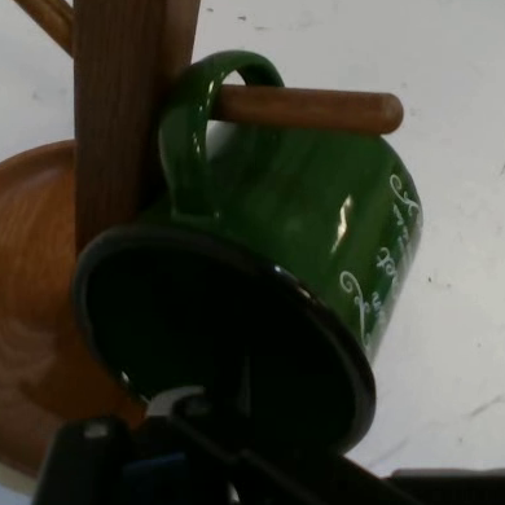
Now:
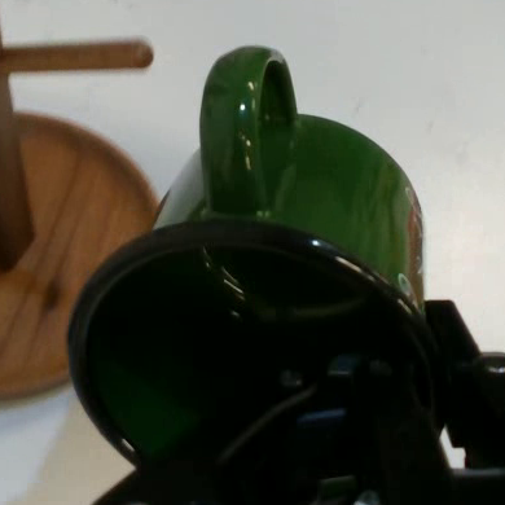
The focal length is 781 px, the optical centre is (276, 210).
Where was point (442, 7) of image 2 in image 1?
out of view
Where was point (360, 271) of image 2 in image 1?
moved
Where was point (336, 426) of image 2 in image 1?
moved
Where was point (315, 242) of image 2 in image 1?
moved
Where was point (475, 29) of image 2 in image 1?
out of view
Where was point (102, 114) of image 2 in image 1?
hidden
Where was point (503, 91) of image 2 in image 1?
out of view
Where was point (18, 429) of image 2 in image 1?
out of view
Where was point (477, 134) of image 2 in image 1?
out of view
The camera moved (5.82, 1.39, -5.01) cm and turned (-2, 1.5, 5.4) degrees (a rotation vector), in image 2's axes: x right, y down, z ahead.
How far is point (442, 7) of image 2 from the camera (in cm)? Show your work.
Match in image 1: out of view, so can't triangulate
Depth ≈ 53.8 cm
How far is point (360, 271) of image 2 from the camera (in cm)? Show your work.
Match in image 1: it moved, so can't triangulate
Depth ≈ 14.6 cm
